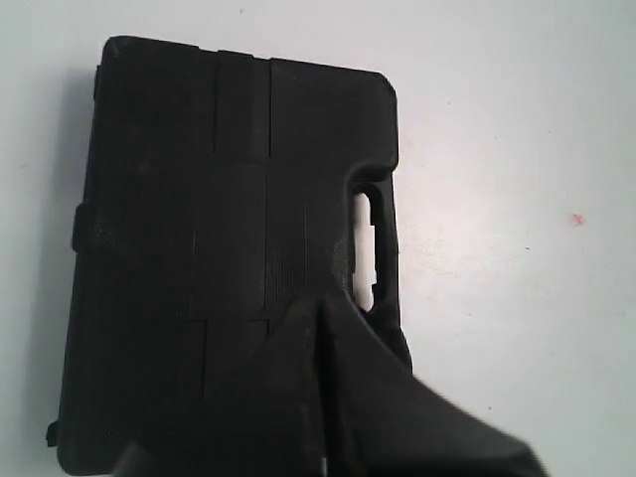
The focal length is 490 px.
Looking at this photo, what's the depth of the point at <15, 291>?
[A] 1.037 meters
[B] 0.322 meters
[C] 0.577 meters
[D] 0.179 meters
B
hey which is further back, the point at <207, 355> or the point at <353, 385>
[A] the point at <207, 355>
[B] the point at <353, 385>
A
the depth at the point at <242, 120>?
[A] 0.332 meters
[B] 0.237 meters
A
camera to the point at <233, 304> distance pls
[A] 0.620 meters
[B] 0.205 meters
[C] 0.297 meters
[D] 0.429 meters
C
